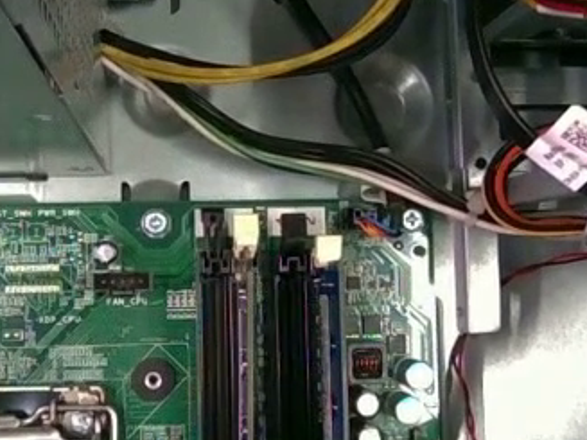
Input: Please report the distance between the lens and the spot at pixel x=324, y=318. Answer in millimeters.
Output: ~188 millimeters.
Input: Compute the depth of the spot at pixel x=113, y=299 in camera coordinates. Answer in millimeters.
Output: ~194 millimeters.
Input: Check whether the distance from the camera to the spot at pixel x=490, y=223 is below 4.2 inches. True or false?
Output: False.
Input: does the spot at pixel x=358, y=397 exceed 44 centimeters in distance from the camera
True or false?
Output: False.
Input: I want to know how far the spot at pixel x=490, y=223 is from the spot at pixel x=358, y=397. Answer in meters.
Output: ~0.059 meters.
